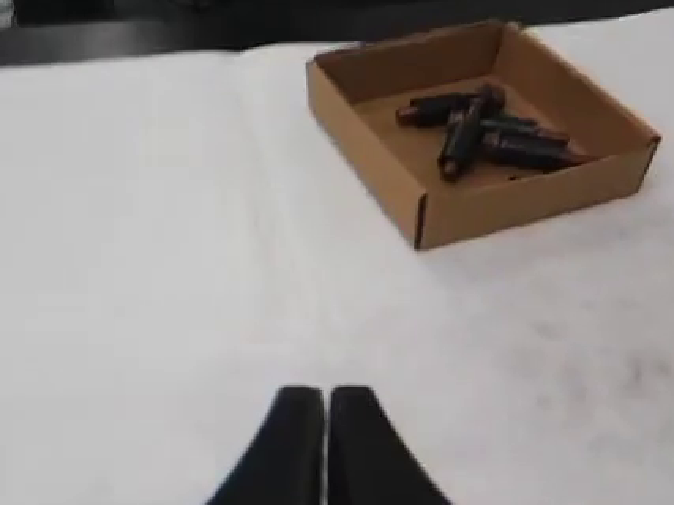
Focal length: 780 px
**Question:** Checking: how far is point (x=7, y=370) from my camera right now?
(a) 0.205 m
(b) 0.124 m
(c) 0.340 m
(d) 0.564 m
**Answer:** c

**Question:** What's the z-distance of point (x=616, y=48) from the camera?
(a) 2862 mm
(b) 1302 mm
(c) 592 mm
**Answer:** c

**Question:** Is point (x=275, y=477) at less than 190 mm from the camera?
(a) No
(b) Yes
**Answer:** b

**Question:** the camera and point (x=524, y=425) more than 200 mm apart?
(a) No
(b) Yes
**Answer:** b

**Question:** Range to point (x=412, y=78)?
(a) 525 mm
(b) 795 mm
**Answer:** a

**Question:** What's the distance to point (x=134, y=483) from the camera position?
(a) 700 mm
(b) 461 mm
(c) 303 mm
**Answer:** c

